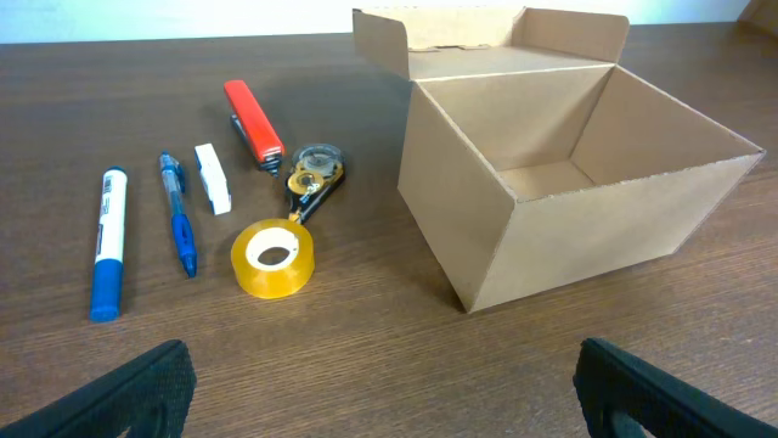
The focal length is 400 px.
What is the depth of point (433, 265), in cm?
29.2
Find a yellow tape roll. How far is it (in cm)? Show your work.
Position in the image: (269, 280)
Endpoints: (232, 261), (312, 256)
Span in pixels = √((312 - 232)² + (261 - 256)²) = 80 px
Real span ≈ 5.1 cm
Depth = focal length · real span / span in pixels = 400 · 5.1 / 80 = 25.5 cm
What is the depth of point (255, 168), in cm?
34.9
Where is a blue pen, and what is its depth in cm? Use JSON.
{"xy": [172, 169], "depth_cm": 32.2}
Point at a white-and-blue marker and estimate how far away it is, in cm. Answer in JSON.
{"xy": [106, 280], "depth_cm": 24.1}
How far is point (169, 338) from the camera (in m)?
0.234
